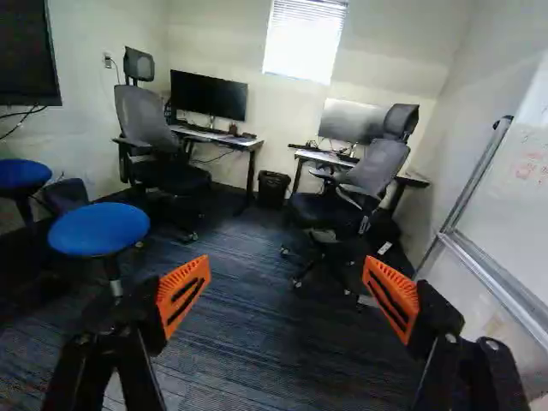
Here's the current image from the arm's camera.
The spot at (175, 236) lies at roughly 169 centimetres from the camera.
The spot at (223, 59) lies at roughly 215 centimetres from the camera.
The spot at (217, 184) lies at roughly 273 centimetres from the camera.
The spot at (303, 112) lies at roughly 222 centimetres from the camera.
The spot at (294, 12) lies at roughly 191 centimetres from the camera.
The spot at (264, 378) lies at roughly 92 centimetres from the camera.
